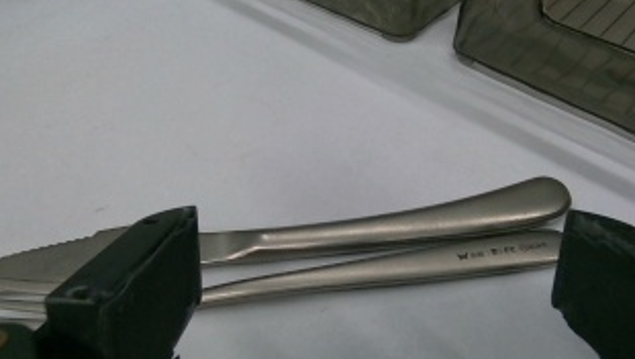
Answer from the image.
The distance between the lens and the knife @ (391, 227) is 5.8 in.
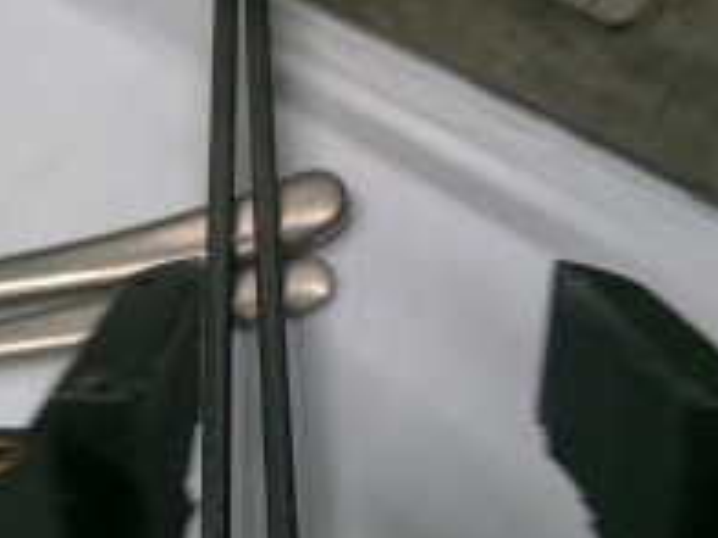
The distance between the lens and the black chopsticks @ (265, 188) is 6.7 in.
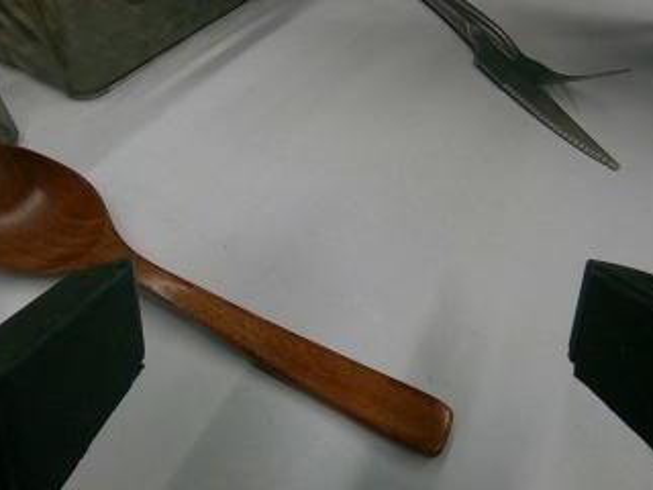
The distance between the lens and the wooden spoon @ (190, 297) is 5.2 in.
